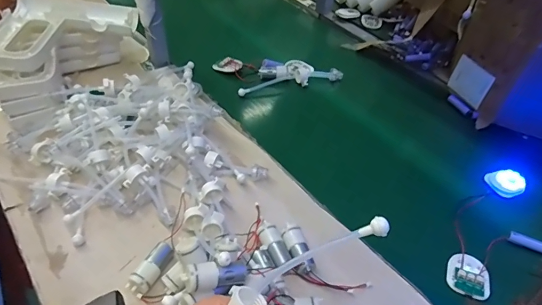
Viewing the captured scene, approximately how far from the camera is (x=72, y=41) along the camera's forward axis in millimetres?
678

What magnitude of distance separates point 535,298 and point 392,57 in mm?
536

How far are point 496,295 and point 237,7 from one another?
5.490ft

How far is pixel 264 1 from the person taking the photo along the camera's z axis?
1.826 metres

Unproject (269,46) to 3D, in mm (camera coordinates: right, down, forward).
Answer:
(-7, -523, 1932)

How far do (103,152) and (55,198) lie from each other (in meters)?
0.087

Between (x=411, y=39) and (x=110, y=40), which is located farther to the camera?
(x=411, y=39)

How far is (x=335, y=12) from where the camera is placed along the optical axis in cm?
95.9

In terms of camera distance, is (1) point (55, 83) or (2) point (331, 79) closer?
(1) point (55, 83)

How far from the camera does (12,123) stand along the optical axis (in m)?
0.602

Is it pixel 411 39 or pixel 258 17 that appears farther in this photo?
pixel 258 17

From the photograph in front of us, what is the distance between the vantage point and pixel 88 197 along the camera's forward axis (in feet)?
1.706

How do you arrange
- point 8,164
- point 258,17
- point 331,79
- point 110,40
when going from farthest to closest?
point 258,17 > point 331,79 > point 110,40 > point 8,164

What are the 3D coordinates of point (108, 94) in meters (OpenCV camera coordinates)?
(-0.263, -0.094, 0.633)

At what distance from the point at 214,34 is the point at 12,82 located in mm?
1397

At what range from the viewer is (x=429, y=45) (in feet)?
2.752

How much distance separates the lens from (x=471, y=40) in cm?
69.6

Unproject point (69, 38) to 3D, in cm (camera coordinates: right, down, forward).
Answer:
(-34.6, -19.6, 67.1)

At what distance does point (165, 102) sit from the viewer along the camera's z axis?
1.938ft

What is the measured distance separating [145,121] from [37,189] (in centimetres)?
18.1

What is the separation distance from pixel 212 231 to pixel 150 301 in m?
0.103

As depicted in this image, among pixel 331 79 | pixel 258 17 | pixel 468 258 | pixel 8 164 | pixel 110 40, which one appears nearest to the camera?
pixel 468 258

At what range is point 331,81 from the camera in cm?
78.4
